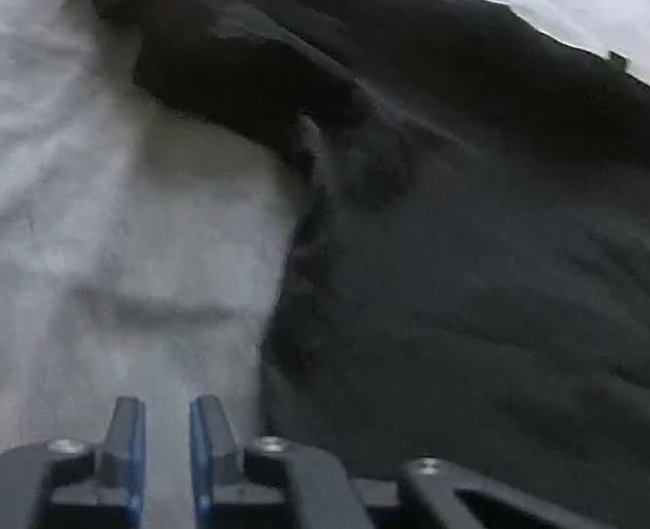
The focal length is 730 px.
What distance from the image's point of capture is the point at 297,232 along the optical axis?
0.819 feet

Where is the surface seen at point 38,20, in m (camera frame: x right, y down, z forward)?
(-0.120, -0.105, 0.283)

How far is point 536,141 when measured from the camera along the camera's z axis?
1.199 ft

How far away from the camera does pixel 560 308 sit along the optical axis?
0.285 metres

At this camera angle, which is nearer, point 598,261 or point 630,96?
point 598,261

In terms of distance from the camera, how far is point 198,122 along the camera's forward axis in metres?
0.276

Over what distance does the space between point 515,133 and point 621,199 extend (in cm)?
7.1

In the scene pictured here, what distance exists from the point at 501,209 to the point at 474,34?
108mm

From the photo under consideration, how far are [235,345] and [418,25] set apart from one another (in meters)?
0.219

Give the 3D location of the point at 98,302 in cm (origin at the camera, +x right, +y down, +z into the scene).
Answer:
(-6.5, 1.1, 20.3)

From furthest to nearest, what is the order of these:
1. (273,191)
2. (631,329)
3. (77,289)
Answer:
(631,329) → (273,191) → (77,289)

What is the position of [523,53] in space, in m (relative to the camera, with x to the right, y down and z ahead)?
(0.110, -0.110, 0.372)

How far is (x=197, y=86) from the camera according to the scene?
10.69 inches

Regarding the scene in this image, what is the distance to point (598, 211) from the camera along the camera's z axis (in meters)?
0.350

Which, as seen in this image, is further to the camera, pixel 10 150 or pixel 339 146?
pixel 339 146

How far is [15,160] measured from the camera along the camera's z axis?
0.225m

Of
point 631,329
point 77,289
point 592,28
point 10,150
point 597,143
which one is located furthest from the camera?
point 592,28

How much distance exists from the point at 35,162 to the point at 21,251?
0.135ft

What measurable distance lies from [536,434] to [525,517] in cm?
15.7

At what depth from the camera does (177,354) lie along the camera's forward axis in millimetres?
203

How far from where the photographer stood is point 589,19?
0.589 m

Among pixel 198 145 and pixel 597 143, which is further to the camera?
pixel 597 143

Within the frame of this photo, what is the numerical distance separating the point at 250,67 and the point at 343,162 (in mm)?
51
